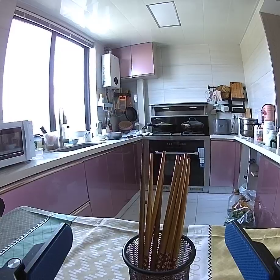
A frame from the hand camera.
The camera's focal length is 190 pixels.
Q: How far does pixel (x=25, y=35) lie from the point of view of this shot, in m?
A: 1.41 m
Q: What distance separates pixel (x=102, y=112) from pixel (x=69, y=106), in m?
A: 0.53 m
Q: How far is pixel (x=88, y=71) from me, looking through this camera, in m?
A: 2.52 m
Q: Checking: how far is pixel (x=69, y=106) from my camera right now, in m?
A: 2.22 m
